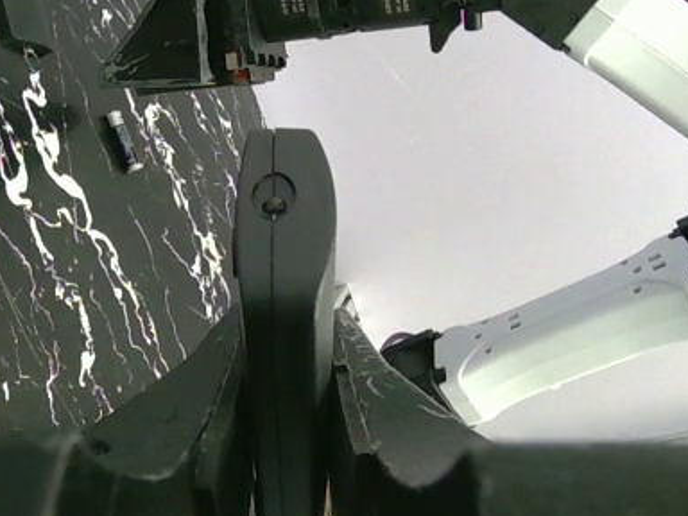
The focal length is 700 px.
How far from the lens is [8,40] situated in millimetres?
384

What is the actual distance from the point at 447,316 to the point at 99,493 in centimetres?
85.2

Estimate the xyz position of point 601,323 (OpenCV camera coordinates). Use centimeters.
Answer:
(17.5, 4.4, 48.9)

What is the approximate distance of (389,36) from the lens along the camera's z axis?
0.793 m

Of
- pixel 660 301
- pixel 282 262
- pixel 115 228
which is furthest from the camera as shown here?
pixel 660 301

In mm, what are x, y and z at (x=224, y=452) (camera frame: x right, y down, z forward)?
(-14, 23, 84)

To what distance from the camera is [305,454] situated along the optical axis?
0.102 m

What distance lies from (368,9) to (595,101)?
0.465 m

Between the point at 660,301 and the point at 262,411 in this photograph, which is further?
the point at 660,301

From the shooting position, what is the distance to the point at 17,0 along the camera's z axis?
1.295ft

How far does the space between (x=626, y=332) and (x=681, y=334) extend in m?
0.034

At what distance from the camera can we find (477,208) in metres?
0.832

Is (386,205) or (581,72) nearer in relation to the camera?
(581,72)

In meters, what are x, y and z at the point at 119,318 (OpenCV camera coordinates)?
(-0.136, 0.036, 0.415)

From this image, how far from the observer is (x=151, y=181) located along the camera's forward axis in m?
0.498

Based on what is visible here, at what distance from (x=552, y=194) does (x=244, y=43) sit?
20.27 inches

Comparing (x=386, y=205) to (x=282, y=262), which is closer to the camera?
(x=282, y=262)

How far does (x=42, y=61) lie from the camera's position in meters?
0.411

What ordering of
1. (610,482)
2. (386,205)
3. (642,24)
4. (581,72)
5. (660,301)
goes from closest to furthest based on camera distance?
(610,482) → (642,24) → (660,301) → (581,72) → (386,205)

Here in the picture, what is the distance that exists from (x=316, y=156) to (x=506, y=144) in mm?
739

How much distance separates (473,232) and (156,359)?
493 mm

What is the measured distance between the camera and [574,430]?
902 mm

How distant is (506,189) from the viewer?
81.9 cm
